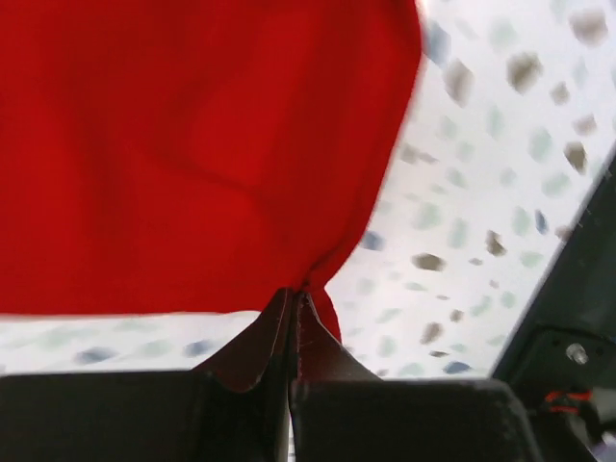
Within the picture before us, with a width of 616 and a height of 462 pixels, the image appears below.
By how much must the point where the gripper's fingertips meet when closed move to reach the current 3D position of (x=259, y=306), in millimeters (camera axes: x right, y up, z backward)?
(-29, -25, -110)

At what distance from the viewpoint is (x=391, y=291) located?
263 mm

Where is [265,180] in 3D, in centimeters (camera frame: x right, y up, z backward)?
(-2.9, 3.2, -22.4)

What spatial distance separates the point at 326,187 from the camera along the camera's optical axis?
0.228 m

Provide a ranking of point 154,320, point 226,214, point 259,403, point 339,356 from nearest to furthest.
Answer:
point 259,403 → point 339,356 → point 226,214 → point 154,320

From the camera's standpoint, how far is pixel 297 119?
213 mm

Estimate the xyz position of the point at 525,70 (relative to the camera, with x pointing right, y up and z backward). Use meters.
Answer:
(0.120, 0.093, -0.211)

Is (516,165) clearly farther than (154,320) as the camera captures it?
No

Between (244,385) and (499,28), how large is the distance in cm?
22.5

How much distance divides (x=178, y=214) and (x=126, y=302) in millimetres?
74

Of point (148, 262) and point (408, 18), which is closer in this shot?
point (408, 18)

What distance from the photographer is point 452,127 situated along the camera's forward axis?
0.724ft

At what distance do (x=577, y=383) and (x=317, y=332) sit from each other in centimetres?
31.9

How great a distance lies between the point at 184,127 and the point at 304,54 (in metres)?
0.077

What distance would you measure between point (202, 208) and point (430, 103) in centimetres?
14.8

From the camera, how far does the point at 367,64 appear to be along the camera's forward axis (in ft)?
0.667

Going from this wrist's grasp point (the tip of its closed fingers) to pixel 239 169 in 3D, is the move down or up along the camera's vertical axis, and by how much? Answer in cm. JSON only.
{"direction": "up", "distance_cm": 6.2}

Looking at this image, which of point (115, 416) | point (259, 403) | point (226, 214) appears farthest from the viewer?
point (226, 214)

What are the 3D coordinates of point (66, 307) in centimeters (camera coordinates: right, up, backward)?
(-16.3, -4.8, -24.4)

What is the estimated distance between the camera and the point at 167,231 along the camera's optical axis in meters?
0.232

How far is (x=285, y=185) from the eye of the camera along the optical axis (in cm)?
22.6

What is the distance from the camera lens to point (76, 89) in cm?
19.7

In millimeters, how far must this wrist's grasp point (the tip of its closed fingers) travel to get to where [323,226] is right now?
96

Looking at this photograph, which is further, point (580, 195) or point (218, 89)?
point (580, 195)

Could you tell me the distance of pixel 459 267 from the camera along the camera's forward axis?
26.0 cm

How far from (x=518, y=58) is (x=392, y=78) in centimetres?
7.2

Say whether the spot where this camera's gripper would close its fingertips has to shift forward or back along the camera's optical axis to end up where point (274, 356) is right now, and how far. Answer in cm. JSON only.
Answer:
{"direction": "back", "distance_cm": 6.6}
